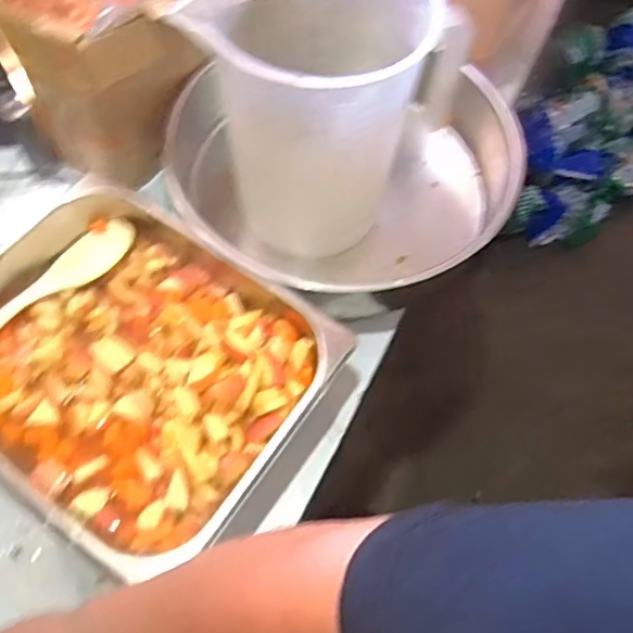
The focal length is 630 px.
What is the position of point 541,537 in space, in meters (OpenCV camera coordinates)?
(0.075, 0.073, 0.215)

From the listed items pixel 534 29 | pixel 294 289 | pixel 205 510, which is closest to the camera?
pixel 205 510

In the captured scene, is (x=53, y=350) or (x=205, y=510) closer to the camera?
(x=205, y=510)

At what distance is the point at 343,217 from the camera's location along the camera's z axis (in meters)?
0.609

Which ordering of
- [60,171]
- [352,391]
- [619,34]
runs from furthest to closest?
[619,34], [60,171], [352,391]

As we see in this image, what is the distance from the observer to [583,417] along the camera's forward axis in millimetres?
1439

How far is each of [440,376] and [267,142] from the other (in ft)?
3.217

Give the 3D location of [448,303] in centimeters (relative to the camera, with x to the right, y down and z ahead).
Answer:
(31.5, -3.3, 149.3)

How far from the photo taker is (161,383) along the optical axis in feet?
1.895

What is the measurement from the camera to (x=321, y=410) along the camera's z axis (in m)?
0.625

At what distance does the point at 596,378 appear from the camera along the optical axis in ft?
4.770

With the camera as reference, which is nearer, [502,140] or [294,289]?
[294,289]

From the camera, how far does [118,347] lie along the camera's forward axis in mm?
588

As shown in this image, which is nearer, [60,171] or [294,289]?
[294,289]

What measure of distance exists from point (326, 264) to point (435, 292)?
847mm

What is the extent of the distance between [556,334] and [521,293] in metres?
0.124

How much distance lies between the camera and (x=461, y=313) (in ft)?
4.889

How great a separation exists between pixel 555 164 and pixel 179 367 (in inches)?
48.57

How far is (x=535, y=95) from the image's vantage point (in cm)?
151.4

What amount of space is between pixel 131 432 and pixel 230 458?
0.335ft

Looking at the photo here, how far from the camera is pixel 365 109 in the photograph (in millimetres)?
491

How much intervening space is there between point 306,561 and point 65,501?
12.53 inches

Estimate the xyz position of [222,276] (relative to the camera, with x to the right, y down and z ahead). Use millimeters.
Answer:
(-95, -41, 629)
